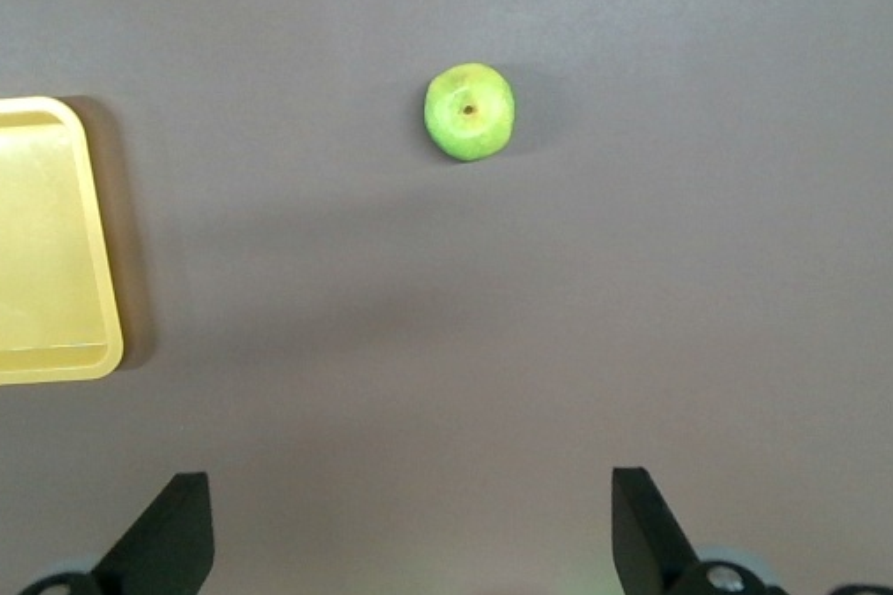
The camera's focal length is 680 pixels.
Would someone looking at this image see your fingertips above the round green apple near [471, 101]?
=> No
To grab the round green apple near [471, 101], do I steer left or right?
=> Right
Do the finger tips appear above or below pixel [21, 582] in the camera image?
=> Above
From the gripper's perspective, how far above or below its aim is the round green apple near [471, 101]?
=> 12.1 centimetres up
